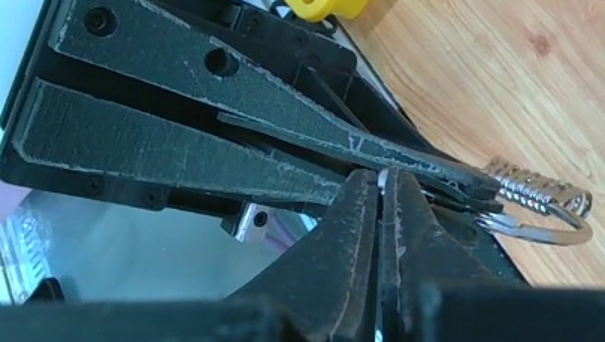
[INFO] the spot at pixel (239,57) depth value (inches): 7
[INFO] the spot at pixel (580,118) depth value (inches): 17
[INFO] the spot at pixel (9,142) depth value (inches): 7
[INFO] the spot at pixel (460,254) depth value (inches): 4
